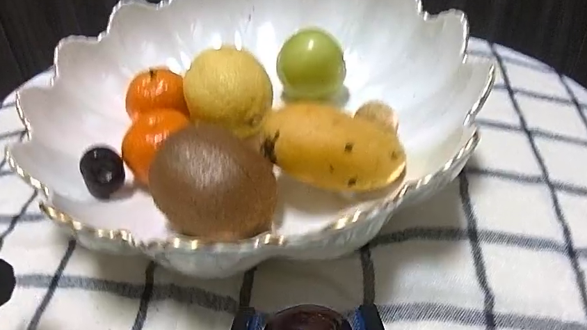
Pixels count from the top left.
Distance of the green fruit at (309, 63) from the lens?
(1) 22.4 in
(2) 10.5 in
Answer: 2
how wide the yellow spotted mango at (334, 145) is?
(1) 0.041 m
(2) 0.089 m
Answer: 1
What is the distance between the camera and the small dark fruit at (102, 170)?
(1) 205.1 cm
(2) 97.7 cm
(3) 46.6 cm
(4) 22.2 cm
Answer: 4
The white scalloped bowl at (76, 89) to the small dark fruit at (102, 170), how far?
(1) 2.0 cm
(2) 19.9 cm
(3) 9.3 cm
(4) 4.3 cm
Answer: 3
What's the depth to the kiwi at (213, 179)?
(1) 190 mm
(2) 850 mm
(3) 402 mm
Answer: 1
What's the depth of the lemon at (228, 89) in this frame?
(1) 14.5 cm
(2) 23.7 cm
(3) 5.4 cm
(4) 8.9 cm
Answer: 2
